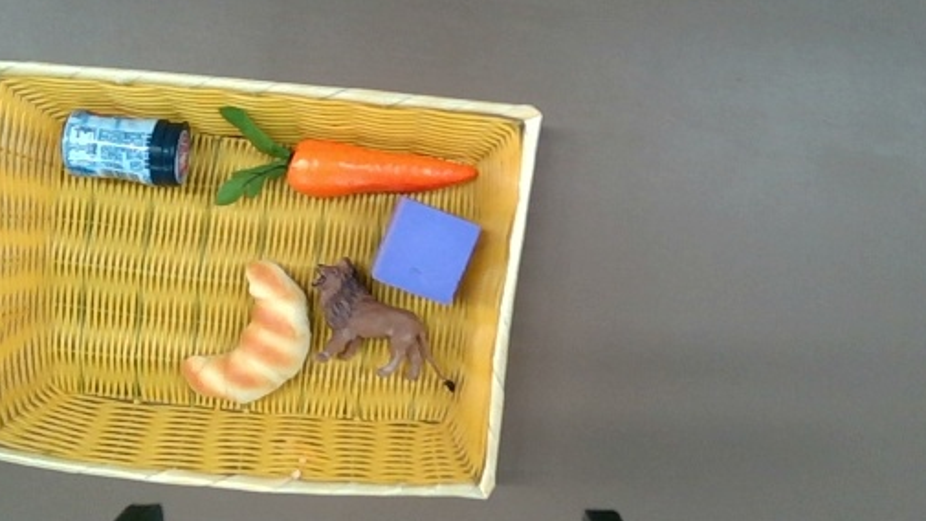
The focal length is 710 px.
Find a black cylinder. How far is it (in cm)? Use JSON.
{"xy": [129, 149], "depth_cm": 49.8}
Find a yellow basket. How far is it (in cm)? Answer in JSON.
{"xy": [2, 285], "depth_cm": 51.7}
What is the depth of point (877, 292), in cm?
60.0
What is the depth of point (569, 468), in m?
0.603
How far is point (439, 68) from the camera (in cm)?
55.7
